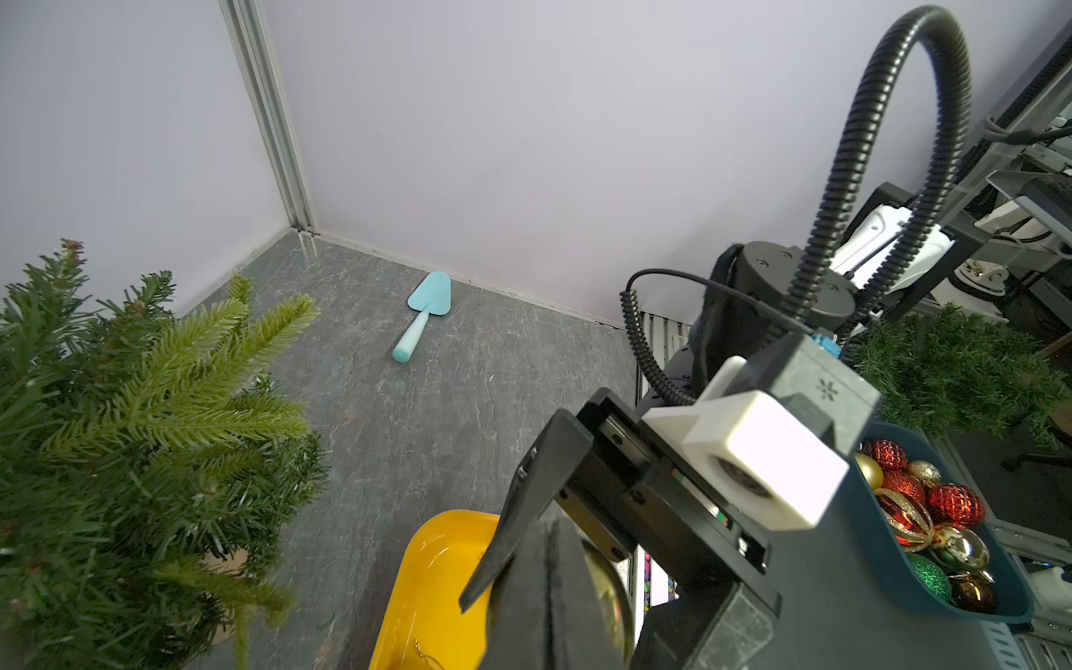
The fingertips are 38.8 centimeters off the table.
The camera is 48.9 centimeters above the table.
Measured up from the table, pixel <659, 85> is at 37.1 centimeters.
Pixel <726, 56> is 41.9 centimeters above the table.
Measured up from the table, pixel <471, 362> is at 0.0 centimeters.
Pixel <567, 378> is 0.0 centimeters above the table.
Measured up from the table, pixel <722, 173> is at 29.0 centimeters.
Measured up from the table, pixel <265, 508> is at 20.3 centimeters.
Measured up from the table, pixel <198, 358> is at 28.7 centimeters.
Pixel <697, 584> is 32.6 centimeters above the table.
